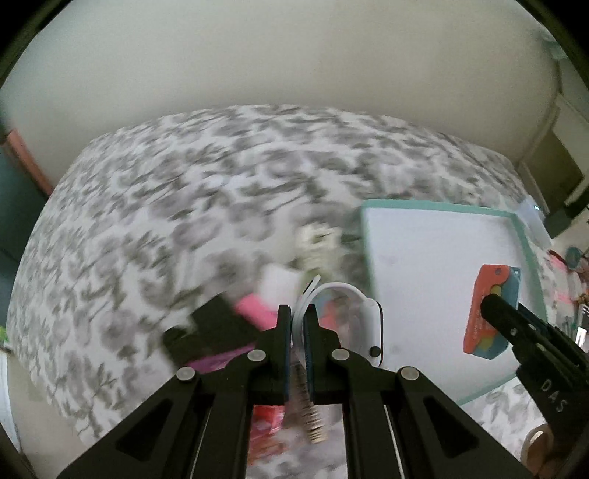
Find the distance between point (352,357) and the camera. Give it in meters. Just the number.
0.076

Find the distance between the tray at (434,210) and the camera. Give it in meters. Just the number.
0.248

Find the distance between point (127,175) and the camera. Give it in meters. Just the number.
0.339

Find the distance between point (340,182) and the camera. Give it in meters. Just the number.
0.295

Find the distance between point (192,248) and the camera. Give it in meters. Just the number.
0.259

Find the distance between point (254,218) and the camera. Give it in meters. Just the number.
0.274

